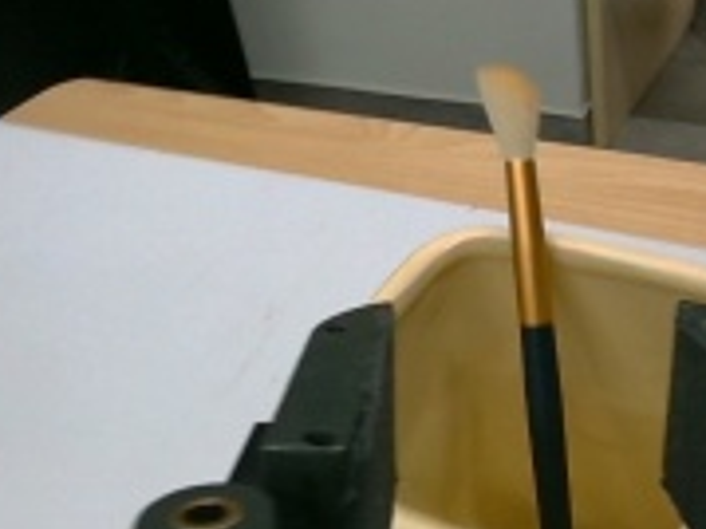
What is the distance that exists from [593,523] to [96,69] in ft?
5.140

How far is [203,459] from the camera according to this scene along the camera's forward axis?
304 mm

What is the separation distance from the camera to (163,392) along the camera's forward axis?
338 millimetres

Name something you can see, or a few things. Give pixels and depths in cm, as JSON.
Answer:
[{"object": "upright brush", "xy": [530, 302], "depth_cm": 17.7}]

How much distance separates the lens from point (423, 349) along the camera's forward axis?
0.195 metres

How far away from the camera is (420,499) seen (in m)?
0.207

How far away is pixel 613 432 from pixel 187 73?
1532 mm

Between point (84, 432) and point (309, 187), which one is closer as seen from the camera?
point (84, 432)

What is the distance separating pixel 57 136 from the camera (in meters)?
0.553

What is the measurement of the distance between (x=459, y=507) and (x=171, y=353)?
0.171 metres

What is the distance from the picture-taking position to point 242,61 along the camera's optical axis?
5.329 feet

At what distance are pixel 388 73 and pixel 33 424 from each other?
1417mm

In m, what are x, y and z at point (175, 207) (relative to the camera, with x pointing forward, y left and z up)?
(0.452, 0.088, 0.028)

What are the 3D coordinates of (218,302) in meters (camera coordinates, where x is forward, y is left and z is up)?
(0.378, 0.056, -0.017)

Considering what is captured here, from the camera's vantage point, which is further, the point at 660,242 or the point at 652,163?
the point at 652,163

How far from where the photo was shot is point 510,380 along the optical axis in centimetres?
21.1

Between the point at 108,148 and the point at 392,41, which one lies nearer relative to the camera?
the point at 108,148

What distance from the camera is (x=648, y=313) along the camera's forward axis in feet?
0.583
